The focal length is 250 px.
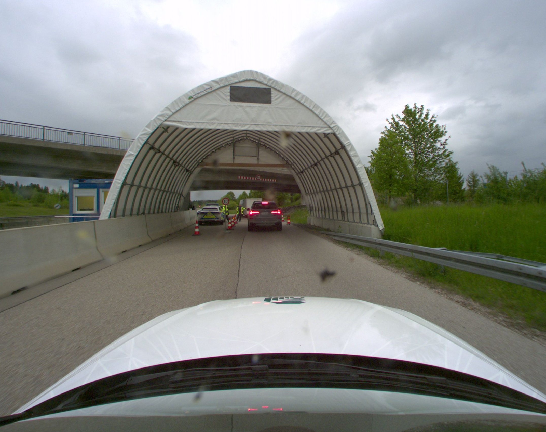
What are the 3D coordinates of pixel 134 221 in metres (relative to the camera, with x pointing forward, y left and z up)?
(9.76, 5.34, -0.21)

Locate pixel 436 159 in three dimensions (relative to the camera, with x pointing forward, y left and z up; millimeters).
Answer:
(23549, -16085, 5528)

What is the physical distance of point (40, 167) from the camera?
25054 mm

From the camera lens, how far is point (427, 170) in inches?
949

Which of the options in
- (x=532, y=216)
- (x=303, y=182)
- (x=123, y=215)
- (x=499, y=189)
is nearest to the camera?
(x=532, y=216)

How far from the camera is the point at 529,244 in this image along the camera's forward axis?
541 centimetres

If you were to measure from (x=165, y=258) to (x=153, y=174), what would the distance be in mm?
6543

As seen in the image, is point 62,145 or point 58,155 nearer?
point 62,145

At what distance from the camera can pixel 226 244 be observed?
9.49m

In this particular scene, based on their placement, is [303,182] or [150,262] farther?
[303,182]

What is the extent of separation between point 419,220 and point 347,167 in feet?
12.4

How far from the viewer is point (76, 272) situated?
20.0 ft

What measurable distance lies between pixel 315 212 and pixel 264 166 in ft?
17.7

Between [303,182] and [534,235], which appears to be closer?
[534,235]

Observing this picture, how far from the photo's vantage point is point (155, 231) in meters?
11.7

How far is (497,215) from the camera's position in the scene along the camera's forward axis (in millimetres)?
6886

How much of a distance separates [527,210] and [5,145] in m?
30.4

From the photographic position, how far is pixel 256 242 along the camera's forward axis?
1002 centimetres

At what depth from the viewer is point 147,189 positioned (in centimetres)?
1216

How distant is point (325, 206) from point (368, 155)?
7521mm

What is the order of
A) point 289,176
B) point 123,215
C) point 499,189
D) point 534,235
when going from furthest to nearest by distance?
point 289,176 > point 499,189 > point 123,215 > point 534,235

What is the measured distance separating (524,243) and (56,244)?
34.6 ft

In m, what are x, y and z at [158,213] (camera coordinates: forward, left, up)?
(14.67, 6.66, 0.17)
